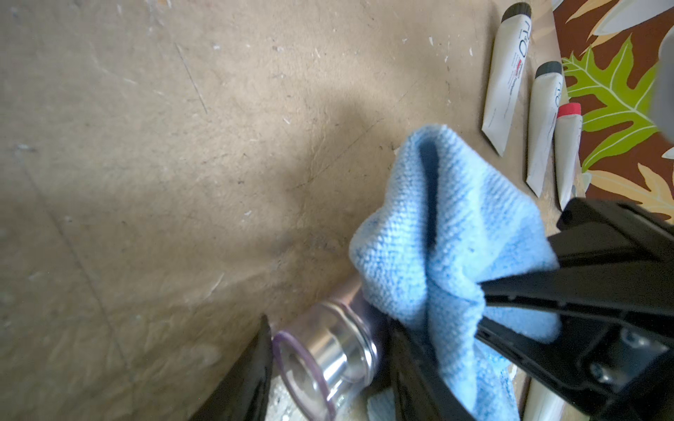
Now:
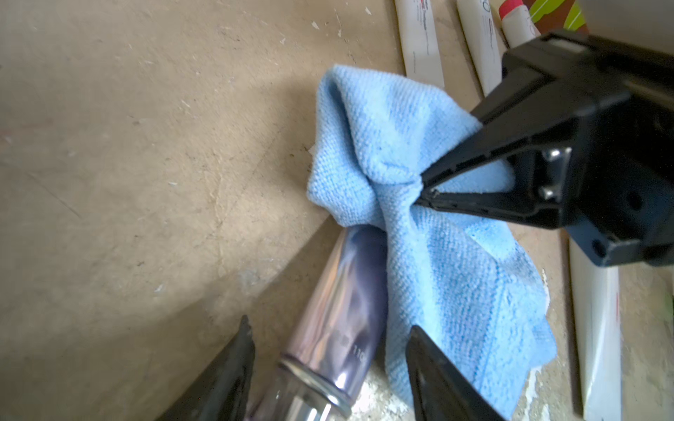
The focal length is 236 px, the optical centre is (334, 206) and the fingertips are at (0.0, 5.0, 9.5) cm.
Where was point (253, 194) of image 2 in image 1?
[343, 166]
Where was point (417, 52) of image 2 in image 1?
[498, 111]
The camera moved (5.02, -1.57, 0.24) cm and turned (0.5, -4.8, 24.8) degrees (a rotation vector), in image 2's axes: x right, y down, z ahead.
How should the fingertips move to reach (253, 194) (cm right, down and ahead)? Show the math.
Same point in image 1: (343, 166)
Lens distortion: small
Without the rotation = (343, 166) rotated by (-0.5, 4.8, -24.8) degrees = (345, 164)
Disparity in x = 345 − 253 = 92 px
Pixels from centre = 345 − 334 = 11 px
Depth = (focal length × move right − pixels from centre × move ahead) / disparity = (236 × 5.02 − 11 × 0.24) / 92 = (1184.72 − 2.64) / 92 = 1182.08 / 92 = 12.8 cm
Right of the camera = (x − centre x) × depth / focal length = (253 − 334) × 12.8 / 236 = -4.4 cm
Down from the camera = (y − centre y) × depth / focal length = (194 − 206) × 12.8 / 236 = -0.7 cm
From the fingertips = (right, down, depth) − fingertips = (-4.4, -0.7, 12.8) − (0.0, 5.0, 9.5) = (-4.4, -5.7, 3.3) cm
Between the fingers? no
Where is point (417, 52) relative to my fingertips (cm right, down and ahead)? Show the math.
Same point in image 1: (498, 111)
Lens distortion: small
Without the rotation = (498, 111) rotated by (-0.5, 4.8, -24.8) degrees = (469, 41)
Disparity in x = 469 − 417 = 52 px
Pixels from centre = 469 − 334 = 135 px
Depth = (focal length × move right − pixels from centre × move ahead) / disparity = (236 × 5.02 − 135 × 0.24) / 52 = (1184.72 − 32.4) / 52 = 1152.32 / 52 = 22.2 cm
Right of the camera ≈ 7.8 cm
Down from the camera ≈ -13.7 cm
From the fingertips = (right, down, depth) − fingertips = (7.8, -13.7, 22.2) − (0.0, 5.0, 9.5) = (7.8, -18.7, 12.7) cm
Between the fingers? no
